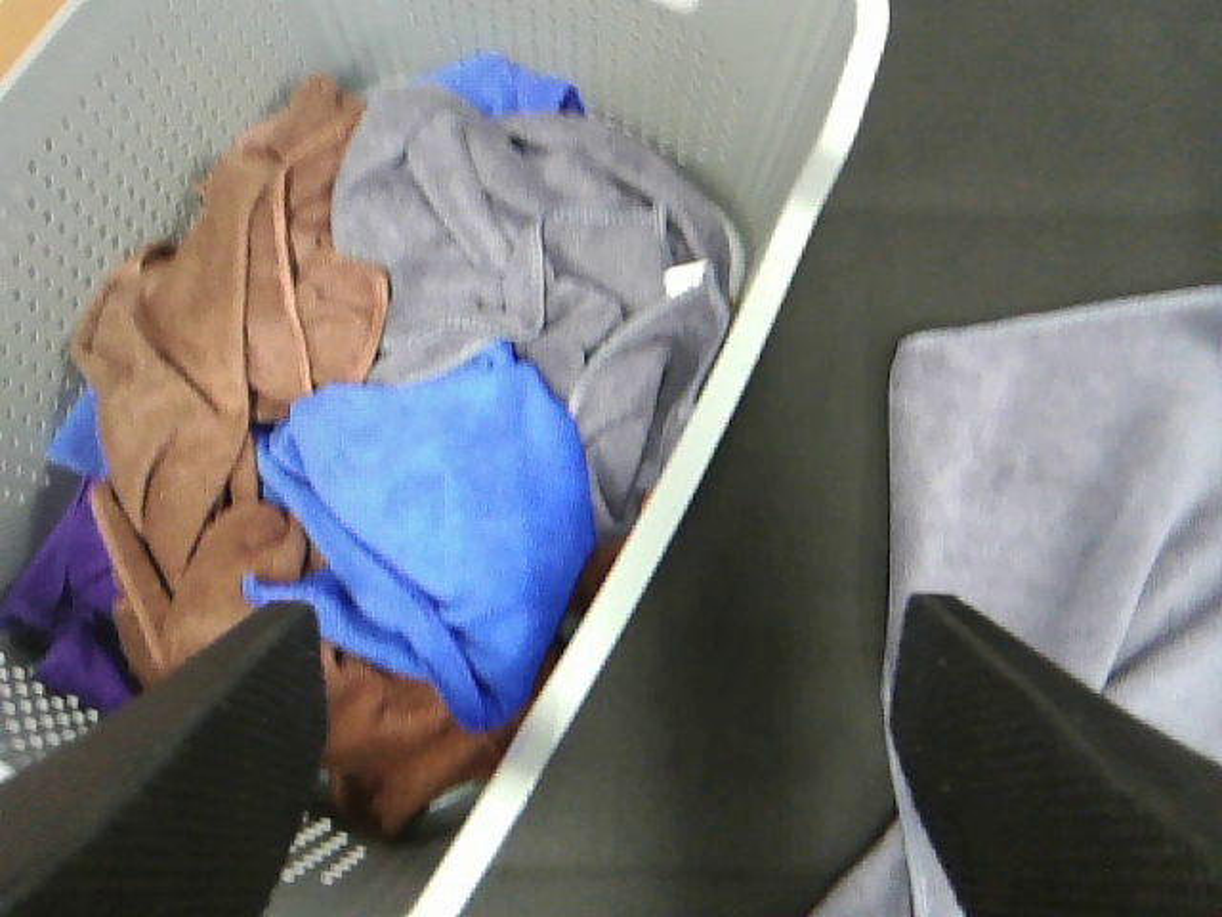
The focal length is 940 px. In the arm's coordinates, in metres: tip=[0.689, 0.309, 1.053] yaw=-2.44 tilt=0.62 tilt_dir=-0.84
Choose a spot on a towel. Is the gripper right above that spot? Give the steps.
Towel: pixel (440, 491)
Spot straight below the gripper: (606, 666)
Offset right in the picture ≈ -0.069 m
Offset up in the picture ≈ 0.069 m
Picture right, in the arm's axes = (cos(yaw), sin(yaw)) = (cos(-2.44), sin(-2.44)) = (-0.764, -0.645)
Picture up, in the arm's axes = (-sin(yaw), cos(yaw)) = (0.645, -0.764)
Move = offset right * picture right + offset up * picture up = -0.069 * (-0.764, -0.645) + 0.069 * (0.645, -0.764) = (0.097, -0.008) m
Goal = tip + move = (0.689, 0.309) + (0.097, -0.008) = (0.786, 0.301) m
Length of the move = sqrt(0.097^2 + (-0.008)^2) = 0.097 m
Lined up (within 0.02 m)? 0.097 >= 0.02, so no
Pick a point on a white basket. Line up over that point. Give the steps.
White basket: pixel (128, 96)
Spot straight below the gripper: (606, 666)
Offset right in the picture ≈ -0.188 m
Offset up in the picture ≈ 0.213 m
Picture right, in the arm's axes = (cos(yaw), sin(yaw)) = (cos(-2.44), sin(-2.44)) = (-0.764, -0.645)
Picture up, in the arm's axes = (-sin(yaw), cos(yaw)) = (0.645, -0.764)
Move = offset right * picture right + offset up * picture up = -0.188 * (-0.764, -0.645) + 0.213 * (0.645, -0.764) = (0.281, -0.041) m
Goal = tip + move = (0.689, 0.309) + (0.281, -0.041) = (0.970, 0.268) m
Length of the move = sqrt(0.281^2 + (-0.041)^2) = 0.284 m
Lined up before the move (within 0.02 m)? 0.284 >= 0.02, so no
